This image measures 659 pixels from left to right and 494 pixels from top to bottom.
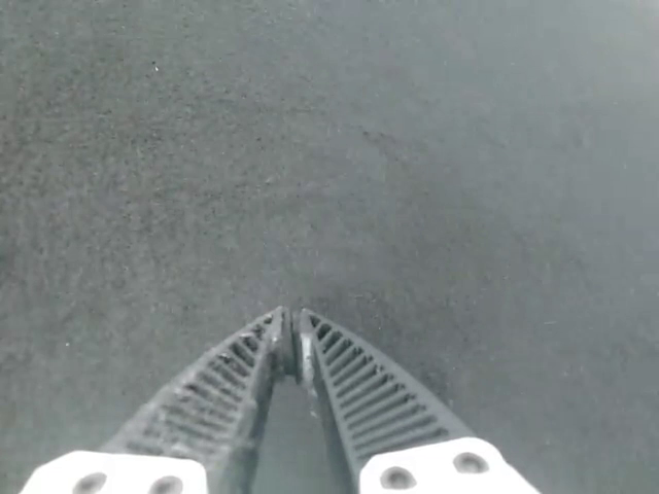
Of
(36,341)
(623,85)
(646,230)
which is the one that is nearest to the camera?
(36,341)

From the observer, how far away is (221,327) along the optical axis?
0.529 feet

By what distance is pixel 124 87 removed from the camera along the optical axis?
0.608 ft

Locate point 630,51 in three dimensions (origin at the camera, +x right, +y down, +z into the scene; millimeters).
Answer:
(182, -111, 276)

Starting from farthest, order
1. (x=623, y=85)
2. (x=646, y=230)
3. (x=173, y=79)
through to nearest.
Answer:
(x=623, y=85)
(x=646, y=230)
(x=173, y=79)

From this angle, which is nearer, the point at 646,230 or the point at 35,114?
the point at 35,114

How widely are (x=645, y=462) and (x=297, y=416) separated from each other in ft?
0.47

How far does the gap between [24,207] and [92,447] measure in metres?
0.08

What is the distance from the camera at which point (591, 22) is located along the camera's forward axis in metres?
0.28

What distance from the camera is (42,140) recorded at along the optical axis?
170 mm

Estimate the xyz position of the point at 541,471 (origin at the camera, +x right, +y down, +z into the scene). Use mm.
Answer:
(79, 85, 171)

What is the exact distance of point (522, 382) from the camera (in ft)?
0.60

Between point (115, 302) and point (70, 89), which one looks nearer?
point (115, 302)

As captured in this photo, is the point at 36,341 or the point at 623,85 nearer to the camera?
the point at 36,341

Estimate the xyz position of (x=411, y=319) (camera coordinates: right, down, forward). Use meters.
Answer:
(0.034, 0.031, 0.180)

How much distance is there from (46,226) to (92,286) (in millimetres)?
26

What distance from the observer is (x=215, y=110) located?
0.631 ft

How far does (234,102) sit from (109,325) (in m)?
0.10

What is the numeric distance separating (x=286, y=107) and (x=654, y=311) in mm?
188

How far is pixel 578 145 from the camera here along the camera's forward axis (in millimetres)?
237

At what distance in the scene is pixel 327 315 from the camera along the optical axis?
0.17m

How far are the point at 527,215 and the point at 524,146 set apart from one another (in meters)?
0.04

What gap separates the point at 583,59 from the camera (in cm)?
26.3
